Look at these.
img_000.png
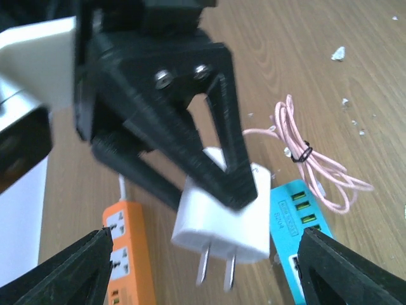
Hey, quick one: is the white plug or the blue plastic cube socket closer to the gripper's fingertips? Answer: white plug
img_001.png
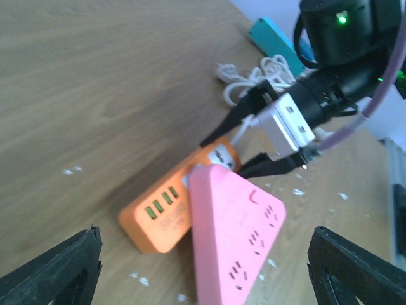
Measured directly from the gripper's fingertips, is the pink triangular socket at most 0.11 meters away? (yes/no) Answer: no
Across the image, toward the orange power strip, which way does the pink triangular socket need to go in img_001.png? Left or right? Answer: left
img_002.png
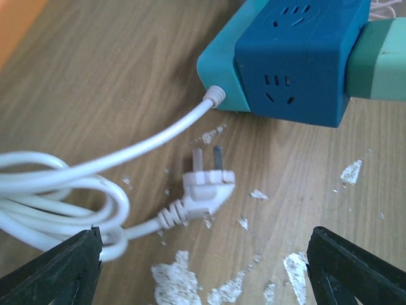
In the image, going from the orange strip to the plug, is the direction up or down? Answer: down
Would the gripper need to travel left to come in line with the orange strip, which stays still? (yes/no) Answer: yes
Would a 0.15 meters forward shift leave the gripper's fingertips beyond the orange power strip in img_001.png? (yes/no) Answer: yes
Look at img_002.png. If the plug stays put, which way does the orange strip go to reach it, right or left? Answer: right
